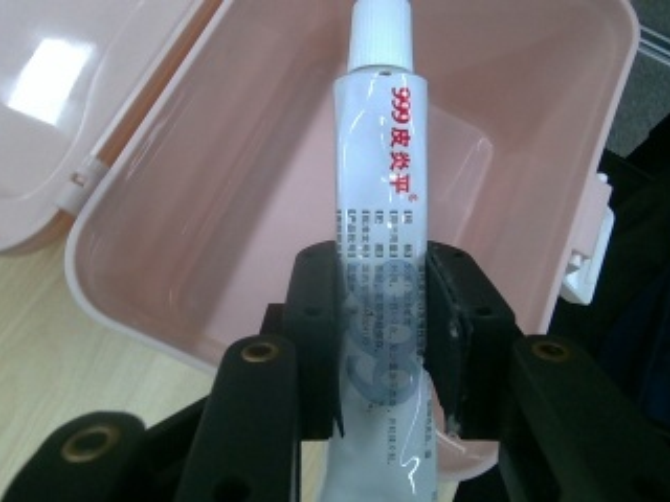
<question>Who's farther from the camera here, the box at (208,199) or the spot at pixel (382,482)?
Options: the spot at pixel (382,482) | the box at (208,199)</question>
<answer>the box at (208,199)</answer>
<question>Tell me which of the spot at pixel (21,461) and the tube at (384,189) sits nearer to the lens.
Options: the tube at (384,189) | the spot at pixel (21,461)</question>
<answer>the tube at (384,189)</answer>
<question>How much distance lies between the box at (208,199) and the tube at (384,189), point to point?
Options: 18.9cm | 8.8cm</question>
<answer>18.9cm</answer>
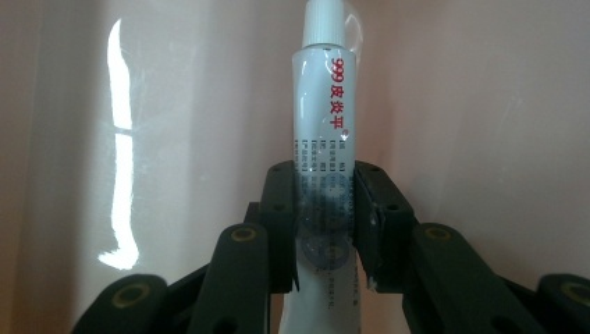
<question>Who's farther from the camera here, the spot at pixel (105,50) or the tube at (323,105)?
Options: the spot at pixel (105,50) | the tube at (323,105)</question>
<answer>the spot at pixel (105,50)</answer>
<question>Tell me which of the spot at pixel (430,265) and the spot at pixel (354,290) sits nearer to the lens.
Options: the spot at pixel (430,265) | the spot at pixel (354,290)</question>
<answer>the spot at pixel (430,265)</answer>
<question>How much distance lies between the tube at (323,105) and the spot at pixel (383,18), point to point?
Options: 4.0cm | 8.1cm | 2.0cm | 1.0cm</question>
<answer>8.1cm</answer>
